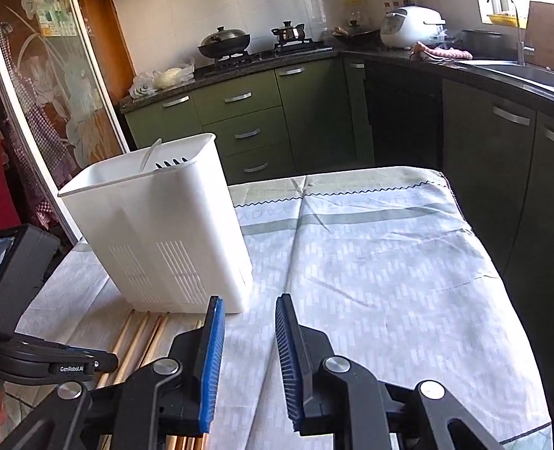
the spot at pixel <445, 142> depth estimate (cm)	93.7
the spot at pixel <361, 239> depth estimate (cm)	34.4
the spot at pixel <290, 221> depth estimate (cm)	39.8
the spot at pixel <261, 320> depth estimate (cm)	27.7
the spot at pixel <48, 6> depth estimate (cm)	82.4
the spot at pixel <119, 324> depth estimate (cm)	30.0
